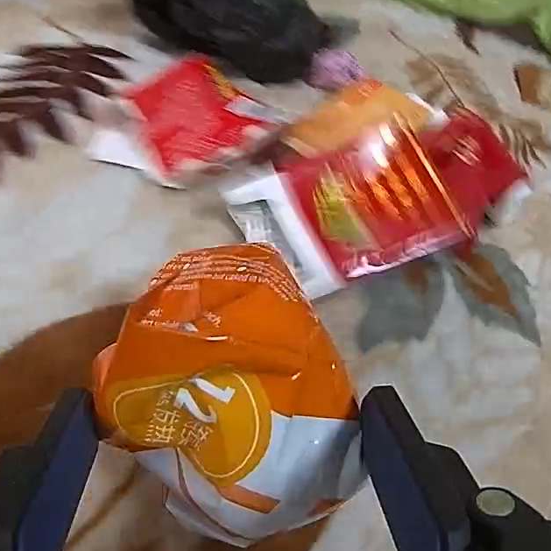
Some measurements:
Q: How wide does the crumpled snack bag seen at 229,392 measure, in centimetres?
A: Close to 5.0cm.
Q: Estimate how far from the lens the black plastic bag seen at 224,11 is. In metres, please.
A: Looks like 0.257m.
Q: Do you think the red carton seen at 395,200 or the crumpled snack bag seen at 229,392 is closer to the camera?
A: That would be the crumpled snack bag.
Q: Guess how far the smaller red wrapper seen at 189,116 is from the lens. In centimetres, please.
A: Around 24.4cm.
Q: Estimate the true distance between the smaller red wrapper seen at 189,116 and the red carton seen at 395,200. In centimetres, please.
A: Looks like 10.2cm.
